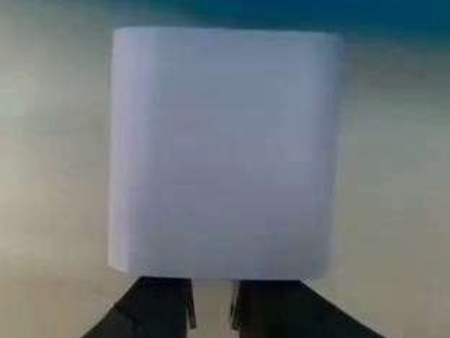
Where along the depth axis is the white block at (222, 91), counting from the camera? Depth: 8 centimeters.
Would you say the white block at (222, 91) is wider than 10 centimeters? No.
